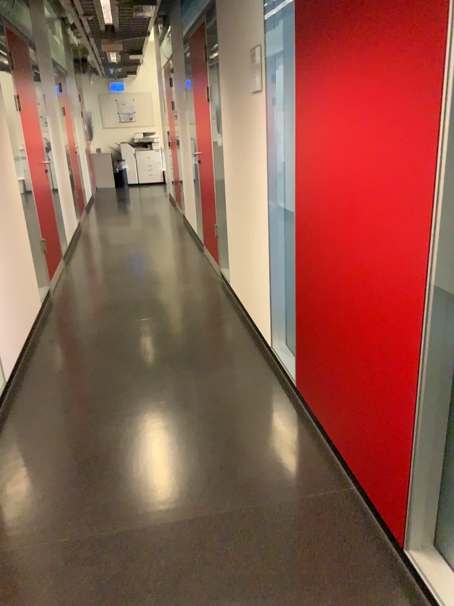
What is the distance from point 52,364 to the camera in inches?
122

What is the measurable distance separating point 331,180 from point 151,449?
139cm

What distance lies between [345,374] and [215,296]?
93.4 inches

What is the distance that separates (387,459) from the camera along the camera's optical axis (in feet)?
5.29

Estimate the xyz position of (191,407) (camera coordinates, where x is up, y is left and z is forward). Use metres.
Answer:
(-0.57, 0.18, 2.57)

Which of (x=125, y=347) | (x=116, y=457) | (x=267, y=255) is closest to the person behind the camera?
(x=116, y=457)

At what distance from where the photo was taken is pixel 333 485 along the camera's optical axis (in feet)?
6.51

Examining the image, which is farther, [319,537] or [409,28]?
[319,537]

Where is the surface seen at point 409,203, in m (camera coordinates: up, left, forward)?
(0.24, -0.48, 1.31)

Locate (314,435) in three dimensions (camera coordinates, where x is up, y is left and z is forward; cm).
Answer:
(-63, -40, 229)

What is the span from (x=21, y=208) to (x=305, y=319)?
7.27ft

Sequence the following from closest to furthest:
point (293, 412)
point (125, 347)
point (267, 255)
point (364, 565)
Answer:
point (364, 565), point (293, 412), point (267, 255), point (125, 347)

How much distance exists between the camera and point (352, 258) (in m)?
1.72

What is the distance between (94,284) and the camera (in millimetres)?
4633

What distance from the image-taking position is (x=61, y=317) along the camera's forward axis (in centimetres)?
386

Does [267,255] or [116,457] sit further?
[267,255]

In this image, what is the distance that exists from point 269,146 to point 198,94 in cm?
221

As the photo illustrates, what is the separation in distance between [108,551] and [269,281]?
161 cm

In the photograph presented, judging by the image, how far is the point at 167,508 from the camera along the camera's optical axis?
6.26 feet

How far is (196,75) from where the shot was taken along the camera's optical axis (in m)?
4.43

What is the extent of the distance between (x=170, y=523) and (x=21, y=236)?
2.26 metres

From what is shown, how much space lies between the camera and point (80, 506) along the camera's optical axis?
194 centimetres
